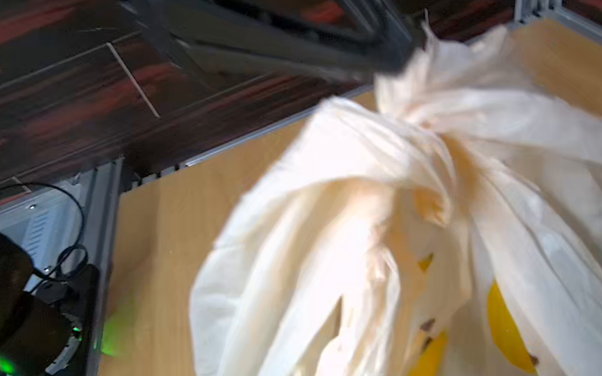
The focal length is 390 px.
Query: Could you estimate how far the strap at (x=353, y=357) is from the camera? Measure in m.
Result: roughly 0.095m
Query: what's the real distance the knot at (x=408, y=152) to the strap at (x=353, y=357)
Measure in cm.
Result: roughly 5.5cm
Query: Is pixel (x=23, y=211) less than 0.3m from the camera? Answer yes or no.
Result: no
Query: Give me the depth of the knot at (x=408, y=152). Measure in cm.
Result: roughly 11.0cm
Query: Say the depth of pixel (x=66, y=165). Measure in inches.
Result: roughly 27.2in
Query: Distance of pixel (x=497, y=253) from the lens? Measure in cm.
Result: roughly 11.9cm
